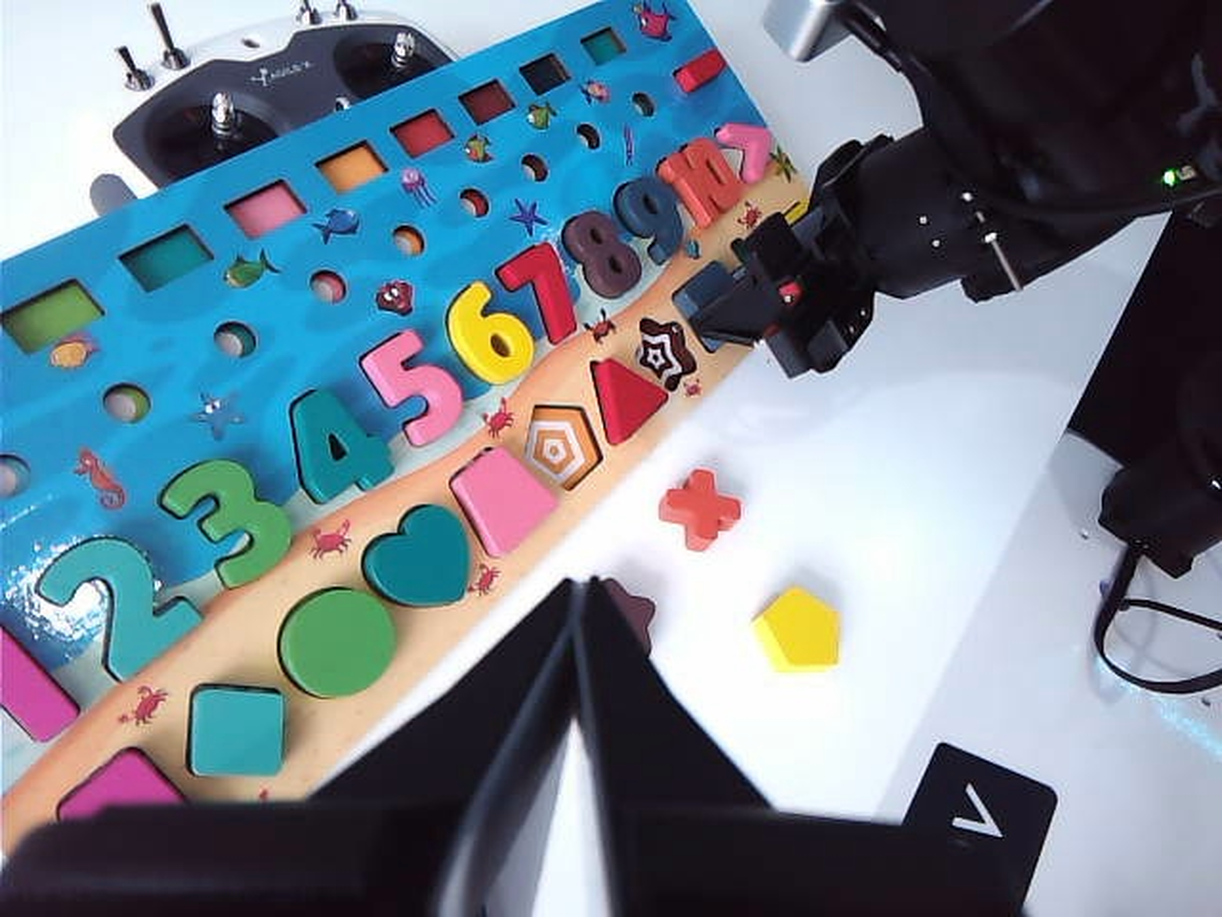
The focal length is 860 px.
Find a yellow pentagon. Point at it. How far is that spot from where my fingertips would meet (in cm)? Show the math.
Where the fingertips would meet: pixel (589, 590), depth ≈ 13.7 cm
Yellow pentagon: pixel (799, 625), depth ≈ 35.4 cm
Forward = object depth − fingertip depth = 35.4 − 13.7 = 21.7 cm
Right of the fingertips ≈ 7.7 cm
Down from the fingertips ≈ 4.7 cm
Total distance = √(forward² + right² + down²) = √(21.7² + 7.7² + 4.7²) = 23.5 cm
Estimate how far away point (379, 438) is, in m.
0.302
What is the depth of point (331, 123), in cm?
32.6
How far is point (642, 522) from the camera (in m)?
0.357
